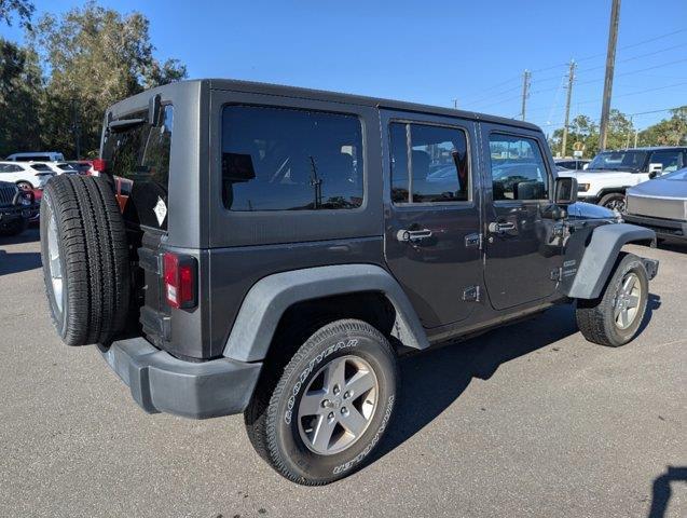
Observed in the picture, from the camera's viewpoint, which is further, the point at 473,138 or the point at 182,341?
the point at 473,138

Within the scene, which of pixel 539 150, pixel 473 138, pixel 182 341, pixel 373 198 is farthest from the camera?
pixel 539 150

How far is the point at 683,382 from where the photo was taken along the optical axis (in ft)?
13.0

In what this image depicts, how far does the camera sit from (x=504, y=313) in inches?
144

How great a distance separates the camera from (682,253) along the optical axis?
32.4 feet

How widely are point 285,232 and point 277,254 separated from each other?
4.3 inches

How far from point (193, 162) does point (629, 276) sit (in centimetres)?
413

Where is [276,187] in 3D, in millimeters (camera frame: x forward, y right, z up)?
(2475, -320, 344)

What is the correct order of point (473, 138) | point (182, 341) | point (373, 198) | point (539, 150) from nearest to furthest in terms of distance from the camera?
point (182, 341), point (373, 198), point (473, 138), point (539, 150)

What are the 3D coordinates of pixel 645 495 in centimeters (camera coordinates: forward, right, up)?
(262, 153, -120)

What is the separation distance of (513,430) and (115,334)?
2.41 meters

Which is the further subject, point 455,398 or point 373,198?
point 455,398

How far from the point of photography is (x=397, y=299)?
2.76m

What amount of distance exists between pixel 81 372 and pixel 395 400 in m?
2.55

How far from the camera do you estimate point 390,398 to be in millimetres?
2838

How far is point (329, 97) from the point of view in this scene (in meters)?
2.64

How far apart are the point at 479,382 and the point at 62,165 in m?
23.0

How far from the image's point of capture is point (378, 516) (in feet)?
8.03

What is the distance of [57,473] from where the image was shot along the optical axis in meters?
2.71

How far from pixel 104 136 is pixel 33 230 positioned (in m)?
11.6

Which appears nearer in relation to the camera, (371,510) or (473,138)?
(371,510)

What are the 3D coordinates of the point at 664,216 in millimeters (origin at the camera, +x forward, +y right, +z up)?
(9359, 5826, 772)

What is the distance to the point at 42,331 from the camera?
4.90 meters
